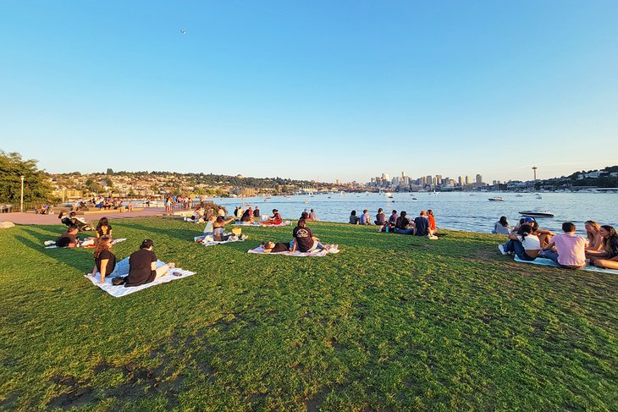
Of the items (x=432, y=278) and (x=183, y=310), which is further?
(x=432, y=278)

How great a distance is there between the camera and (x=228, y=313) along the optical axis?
15.2 feet

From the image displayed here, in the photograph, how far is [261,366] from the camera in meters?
3.14

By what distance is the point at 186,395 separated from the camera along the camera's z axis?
2707mm

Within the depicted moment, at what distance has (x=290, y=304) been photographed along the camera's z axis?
195 inches

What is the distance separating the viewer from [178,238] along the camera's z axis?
12.3m

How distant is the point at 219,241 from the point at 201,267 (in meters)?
3.77

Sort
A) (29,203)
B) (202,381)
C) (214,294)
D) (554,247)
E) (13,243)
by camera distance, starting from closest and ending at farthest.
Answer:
(202,381) < (214,294) < (554,247) < (13,243) < (29,203)

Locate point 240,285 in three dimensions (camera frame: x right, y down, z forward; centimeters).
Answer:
(-147, 172, 602)

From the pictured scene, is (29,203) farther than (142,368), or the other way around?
(29,203)

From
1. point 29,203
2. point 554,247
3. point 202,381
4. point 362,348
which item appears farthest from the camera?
point 29,203

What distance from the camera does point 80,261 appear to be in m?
8.00

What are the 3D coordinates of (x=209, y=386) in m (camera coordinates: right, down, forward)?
(-1.02, 1.84, 2.84)

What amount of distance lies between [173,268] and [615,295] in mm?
9476

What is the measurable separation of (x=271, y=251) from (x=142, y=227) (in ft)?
33.9

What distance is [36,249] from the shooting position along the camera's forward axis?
31.7 ft

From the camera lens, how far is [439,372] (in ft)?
9.92

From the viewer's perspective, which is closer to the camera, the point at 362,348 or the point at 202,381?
the point at 202,381

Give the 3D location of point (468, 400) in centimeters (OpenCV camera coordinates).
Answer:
(149, 182, 261)

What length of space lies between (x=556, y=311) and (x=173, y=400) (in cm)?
574

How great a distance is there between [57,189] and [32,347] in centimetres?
6951

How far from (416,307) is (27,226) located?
20319 millimetres

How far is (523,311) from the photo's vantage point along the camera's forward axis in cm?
463
